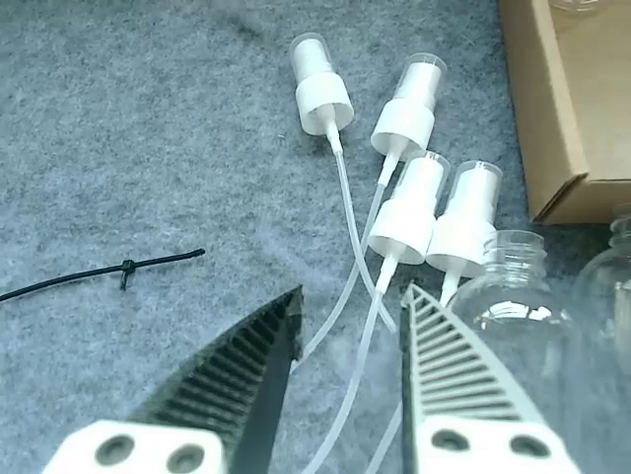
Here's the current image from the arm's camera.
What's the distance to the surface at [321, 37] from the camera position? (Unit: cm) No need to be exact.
22 cm
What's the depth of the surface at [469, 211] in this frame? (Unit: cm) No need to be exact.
16 cm
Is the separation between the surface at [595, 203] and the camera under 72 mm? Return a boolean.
False
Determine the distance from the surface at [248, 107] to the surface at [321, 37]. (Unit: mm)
50 mm
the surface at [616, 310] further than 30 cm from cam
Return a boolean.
False
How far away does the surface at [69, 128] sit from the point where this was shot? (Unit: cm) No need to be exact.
22 cm
